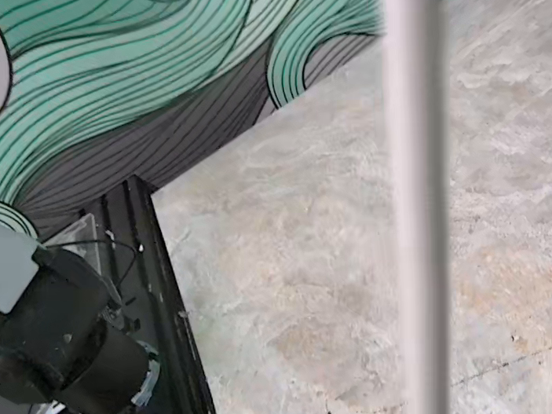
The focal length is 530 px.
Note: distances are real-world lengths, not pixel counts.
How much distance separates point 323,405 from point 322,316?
76 mm

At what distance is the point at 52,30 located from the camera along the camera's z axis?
2.216 feet

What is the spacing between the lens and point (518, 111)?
1.625 feet

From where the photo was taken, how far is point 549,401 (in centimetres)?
31.8

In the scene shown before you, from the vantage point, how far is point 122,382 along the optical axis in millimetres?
490

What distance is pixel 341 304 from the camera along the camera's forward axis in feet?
1.529

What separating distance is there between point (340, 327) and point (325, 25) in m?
0.440

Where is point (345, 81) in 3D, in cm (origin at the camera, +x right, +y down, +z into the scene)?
(9.3, -15.1, 68.6)

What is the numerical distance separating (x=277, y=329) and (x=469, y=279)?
0.572 ft

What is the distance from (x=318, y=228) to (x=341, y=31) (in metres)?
0.332

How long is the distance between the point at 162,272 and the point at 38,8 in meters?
0.292

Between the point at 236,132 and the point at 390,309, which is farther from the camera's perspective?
the point at 236,132

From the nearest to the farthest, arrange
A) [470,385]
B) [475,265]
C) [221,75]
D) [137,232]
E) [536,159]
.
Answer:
[470,385], [475,265], [536,159], [137,232], [221,75]

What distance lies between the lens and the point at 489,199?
446mm

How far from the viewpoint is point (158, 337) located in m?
0.549

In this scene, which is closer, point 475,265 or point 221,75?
point 475,265

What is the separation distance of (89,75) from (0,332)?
36.7 centimetres

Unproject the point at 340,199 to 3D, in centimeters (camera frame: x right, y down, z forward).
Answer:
(7.0, -0.7, 55.0)

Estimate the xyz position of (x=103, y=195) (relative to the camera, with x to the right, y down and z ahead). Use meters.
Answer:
(-0.203, -0.015, 0.785)

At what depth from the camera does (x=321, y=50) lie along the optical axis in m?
0.759

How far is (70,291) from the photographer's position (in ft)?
1.462

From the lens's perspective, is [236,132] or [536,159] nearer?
[536,159]

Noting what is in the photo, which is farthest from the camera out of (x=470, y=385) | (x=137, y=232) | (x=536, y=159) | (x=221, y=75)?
(x=221, y=75)
